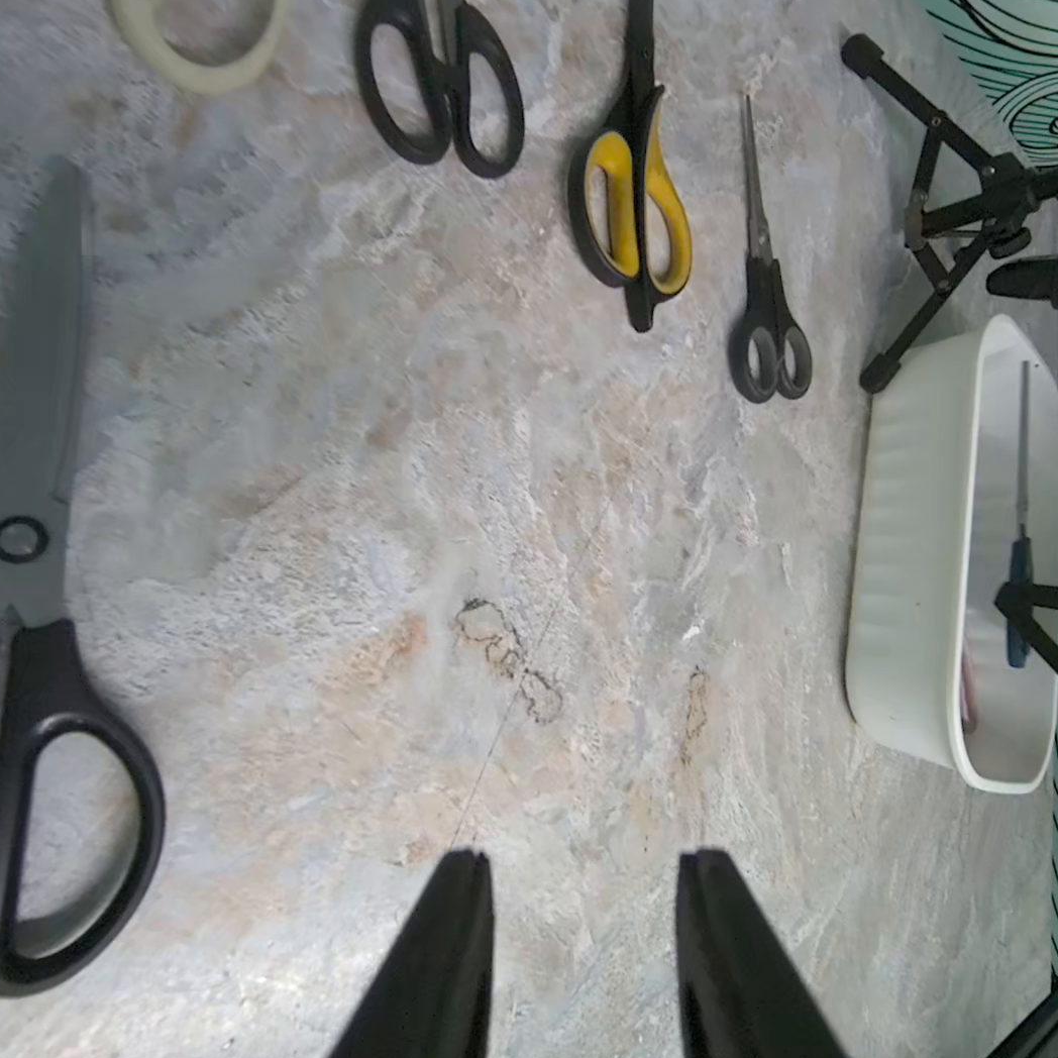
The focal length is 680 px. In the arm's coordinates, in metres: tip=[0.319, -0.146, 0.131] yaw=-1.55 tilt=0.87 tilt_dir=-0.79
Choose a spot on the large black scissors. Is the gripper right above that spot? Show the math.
Large black scissors: at (17, 533)
Spot straight below the gripper: (292, 727)
Error right in the picture ≈ -0.061 m
Error up in the picture ≈ 0.048 m
Picture right, in the arm's axes = (cos(yaw), sin(yaw)) = (cos(-1.55), sin(-1.55)) = (0.021, -1.000)
Picture up, in the arm's axes = (-sin(yaw), cos(yaw)) = (1.000, 0.021)
Move = error right · picture right + error up · picture up = -0.061 · (0.021, -1.000) + 0.048 · (1.000, 0.021) = (0.047, 0.062) m
Goal = tip + move = (0.319, -0.146) + (0.047, 0.062) = (0.366, -0.084) m
Distance to move = √(0.047² + 0.062²) = 0.078 m
Lined up (within 0.02 m)? 0.078 ≥ 0.02, so no
